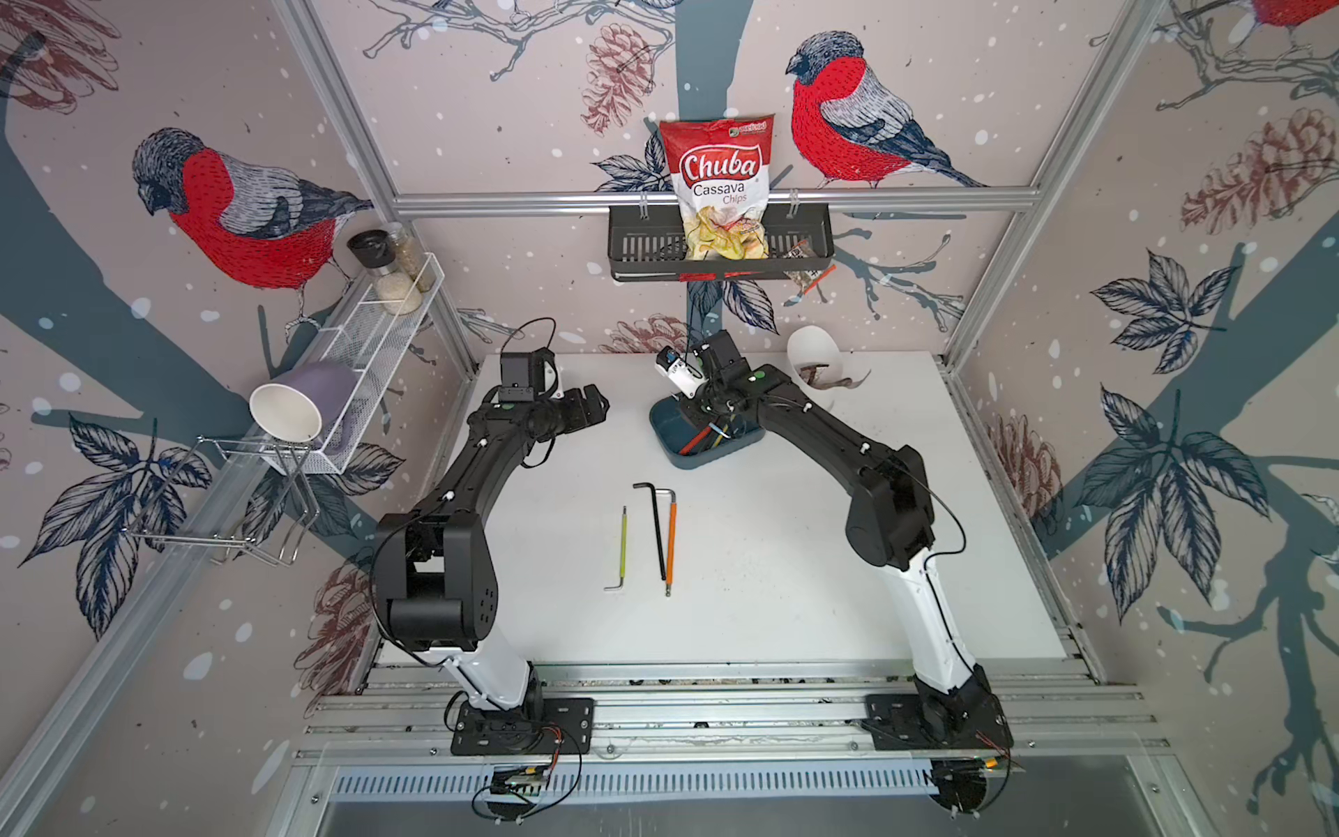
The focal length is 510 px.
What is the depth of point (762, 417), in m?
0.694
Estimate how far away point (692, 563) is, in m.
0.911
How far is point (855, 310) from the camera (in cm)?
120.0
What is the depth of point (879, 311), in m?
1.208
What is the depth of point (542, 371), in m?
0.753
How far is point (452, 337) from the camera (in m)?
1.183
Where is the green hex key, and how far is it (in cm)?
(625, 521), 96.6 cm
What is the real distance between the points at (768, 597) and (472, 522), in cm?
57.4
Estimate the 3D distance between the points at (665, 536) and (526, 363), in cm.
42.4
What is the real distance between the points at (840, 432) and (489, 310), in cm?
88.4
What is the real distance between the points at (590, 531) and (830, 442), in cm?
52.6
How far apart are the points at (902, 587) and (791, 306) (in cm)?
73.1
